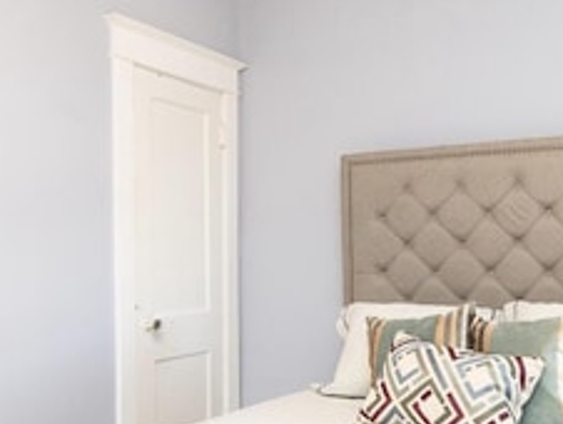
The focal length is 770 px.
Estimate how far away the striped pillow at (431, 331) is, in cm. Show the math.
Endpoints: (368, 350), (469, 338)
Physical span: about 33.2 cm
Span in pixels = sqrt((469 - 368)^2 + (350 - 338)^2) = 102 px
Distance = focal length * physical span / span in pixels = 770 * 33.2 / 102 = 250.6 cm
